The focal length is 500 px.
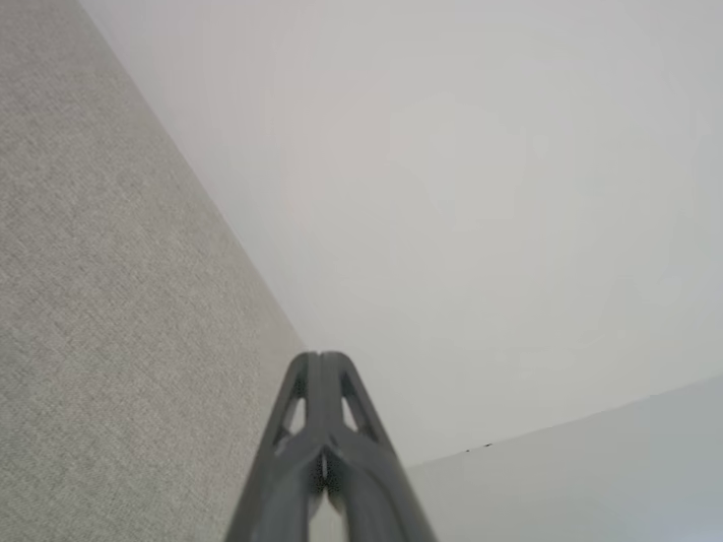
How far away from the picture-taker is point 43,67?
0.275 m

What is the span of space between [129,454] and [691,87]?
0.610m

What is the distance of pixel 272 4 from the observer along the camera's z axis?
518 millimetres

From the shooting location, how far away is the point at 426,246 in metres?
0.665

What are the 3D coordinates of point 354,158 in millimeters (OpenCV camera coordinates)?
(-9, -134, 604)

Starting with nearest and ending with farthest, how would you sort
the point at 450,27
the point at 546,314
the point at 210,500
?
1. the point at 210,500
2. the point at 450,27
3. the point at 546,314

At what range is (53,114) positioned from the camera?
26.4 centimetres

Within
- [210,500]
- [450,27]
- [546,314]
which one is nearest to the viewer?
[210,500]

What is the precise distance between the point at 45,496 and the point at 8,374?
48 mm

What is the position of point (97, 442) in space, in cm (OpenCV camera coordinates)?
(-11.2, 7.3, 20.1)

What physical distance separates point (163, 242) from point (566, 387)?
679 mm

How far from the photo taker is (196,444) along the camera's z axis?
25.9 centimetres

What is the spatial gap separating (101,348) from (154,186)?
0.151 m

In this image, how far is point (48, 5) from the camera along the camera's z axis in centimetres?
31.1

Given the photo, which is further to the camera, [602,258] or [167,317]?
[602,258]

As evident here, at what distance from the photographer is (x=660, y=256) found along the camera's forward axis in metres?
0.656

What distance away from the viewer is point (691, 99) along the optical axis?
21.45 inches

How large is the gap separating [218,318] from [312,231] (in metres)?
0.328

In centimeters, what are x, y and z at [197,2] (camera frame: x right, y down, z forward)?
(-17.0, -27.8, 51.2)

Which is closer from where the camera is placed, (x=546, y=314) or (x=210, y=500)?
(x=210, y=500)

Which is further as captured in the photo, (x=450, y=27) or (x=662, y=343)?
(x=662, y=343)

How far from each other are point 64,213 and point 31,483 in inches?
5.13

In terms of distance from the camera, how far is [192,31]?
1.723ft
